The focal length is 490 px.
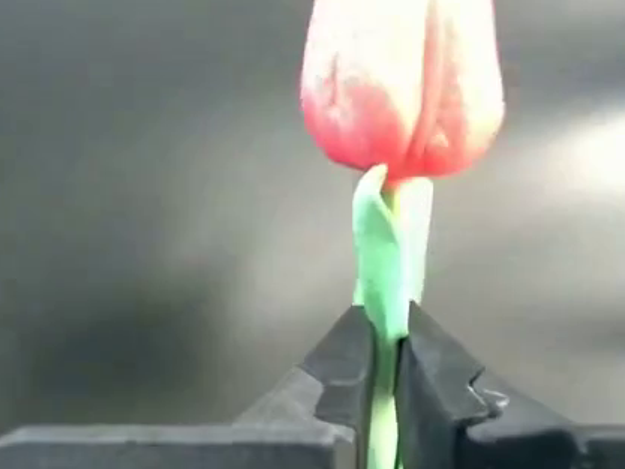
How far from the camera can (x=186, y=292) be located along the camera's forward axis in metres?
0.193

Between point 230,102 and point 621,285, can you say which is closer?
point 230,102

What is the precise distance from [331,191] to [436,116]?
12.7cm

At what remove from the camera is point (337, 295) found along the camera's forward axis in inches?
8.69

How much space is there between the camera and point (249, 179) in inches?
8.08

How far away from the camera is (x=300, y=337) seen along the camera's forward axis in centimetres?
21.3

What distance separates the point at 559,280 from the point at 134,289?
23.7cm

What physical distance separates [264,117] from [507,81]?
0.148m

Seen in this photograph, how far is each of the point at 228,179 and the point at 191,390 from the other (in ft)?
0.282

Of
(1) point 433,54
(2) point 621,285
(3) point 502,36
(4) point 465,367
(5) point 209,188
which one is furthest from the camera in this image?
(2) point 621,285

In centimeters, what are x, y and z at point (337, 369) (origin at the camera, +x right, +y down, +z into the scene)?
(0.4, 2.0, 7.3)

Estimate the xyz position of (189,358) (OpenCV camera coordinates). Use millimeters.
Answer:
(-48, 49, 193)

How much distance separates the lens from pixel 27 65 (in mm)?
173

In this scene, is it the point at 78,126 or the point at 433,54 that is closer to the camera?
the point at 433,54

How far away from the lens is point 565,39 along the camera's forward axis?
0.292 meters

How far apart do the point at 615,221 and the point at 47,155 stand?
0.322m

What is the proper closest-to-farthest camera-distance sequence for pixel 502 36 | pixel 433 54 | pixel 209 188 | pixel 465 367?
pixel 465 367 → pixel 433 54 → pixel 209 188 → pixel 502 36

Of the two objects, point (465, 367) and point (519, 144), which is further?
point (519, 144)

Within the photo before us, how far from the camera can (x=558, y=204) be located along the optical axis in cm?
28.5

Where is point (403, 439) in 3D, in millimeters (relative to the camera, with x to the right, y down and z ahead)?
(16, 35, 81)

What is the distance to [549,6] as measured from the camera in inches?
11.28

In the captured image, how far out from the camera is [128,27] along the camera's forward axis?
187 mm
